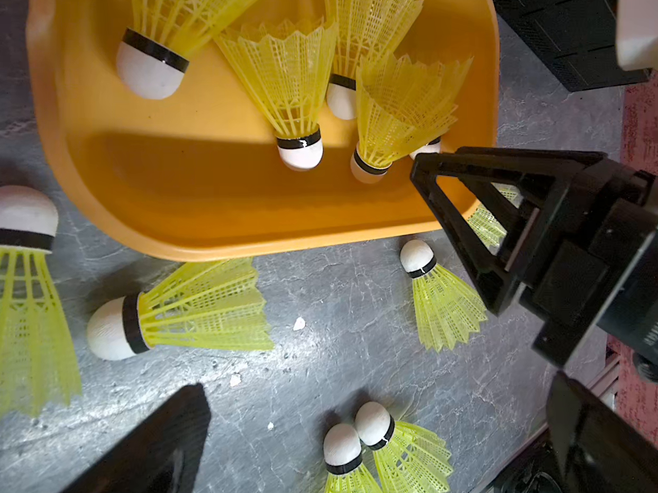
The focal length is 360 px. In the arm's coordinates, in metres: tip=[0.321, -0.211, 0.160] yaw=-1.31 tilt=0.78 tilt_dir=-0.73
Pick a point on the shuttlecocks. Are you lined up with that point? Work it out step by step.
Shuttlecocks: at (183, 306)
Where the gripper would land if lowered vertically: (253, 303)
Gap right in the picture ≈ -0.025 m
Gap up in the picture ≈ -0.002 m
Picture right, in the arm's axes = (cos(yaw), sin(yaw)) = (cos(-1.31), sin(-1.31)) = (0.258, -0.966)
Picture up, in the arm's axes = (-sin(yaw), cos(yaw)) = (0.966, 0.258)
Move = gap right × picture right + gap up × picture up = -0.025 × (0.258, -0.966) + (-0.002) × (0.966, 0.258) = (-0.008, 0.024) m
Goal = tip + move = (0.321, -0.211) + (-0.008, 0.024) = (0.313, -0.187) m
Distance to move = √((-0.008)² + 0.024²) = 0.025 m
Lined up (within 0.02 m)? 0.025 ≥ 0.02, so no
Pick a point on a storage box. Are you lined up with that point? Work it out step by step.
Storage box: at (57, 113)
Where the gripper would land if lowered vertically: (253, 303)
Gap right in the picture ≈ -0.064 m
Gap up in the picture ≈ 0.074 m
Picture right, in the arm's axes = (cos(yaw), sin(yaw)) = (cos(-1.31), sin(-1.31)) = (0.258, -0.966)
Picture up, in the arm's axes = (-sin(yaw), cos(yaw)) = (0.966, 0.258)
Move = gap right × picture right + gap up × picture up = -0.064 × (0.258, -0.966) + 0.074 × (0.966, 0.258) = (0.055, 0.081) m
Goal = tip + move = (0.321, -0.211) + (0.055, 0.081) = (0.376, -0.130) m
Distance to move = √(0.055² + 0.081²) = 0.098 m
Lined up (within 0.02 m)? 0.098 ≥ 0.02, so no
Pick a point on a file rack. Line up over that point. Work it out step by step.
File rack: at (551, 9)
Where the gripper would land if lowered vertically: (253, 303)
Gap right in the picture ≈ 0.289 m
Gap up in the picture ≈ 0.199 m
Picture right, in the arm's axes = (cos(yaw), sin(yaw)) = (cos(-1.31), sin(-1.31)) = (0.258, -0.966)
Picture up, in the arm's axes = (-sin(yaw), cos(yaw)) = (0.966, 0.258)
Move = gap right × picture right + gap up × picture up = 0.289 × (0.258, -0.966) + 0.199 × (0.966, 0.258) = (0.267, -0.228) m
Goal = tip + move = (0.321, -0.211) + (0.267, -0.228) = (0.588, -0.439) m
Distance to move = √(0.267² + (-0.228)²) = 0.351 m
Lined up before moving (within 0.02 m)? 0.351 ≥ 0.02, so no
